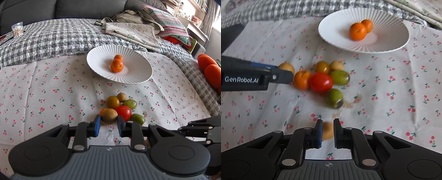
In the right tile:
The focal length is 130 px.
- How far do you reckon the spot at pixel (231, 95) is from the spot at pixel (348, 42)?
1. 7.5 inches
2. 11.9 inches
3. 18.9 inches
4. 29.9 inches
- 2. 11.9 inches
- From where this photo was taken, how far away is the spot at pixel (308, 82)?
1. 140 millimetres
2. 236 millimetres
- 2. 236 millimetres
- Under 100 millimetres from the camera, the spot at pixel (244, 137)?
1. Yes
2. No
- 2. No
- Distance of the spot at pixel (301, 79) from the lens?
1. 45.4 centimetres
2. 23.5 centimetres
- 2. 23.5 centimetres
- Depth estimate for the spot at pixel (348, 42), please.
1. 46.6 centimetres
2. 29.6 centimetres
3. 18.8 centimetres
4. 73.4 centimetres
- 2. 29.6 centimetres
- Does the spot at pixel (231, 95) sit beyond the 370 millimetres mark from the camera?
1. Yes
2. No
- 2. No
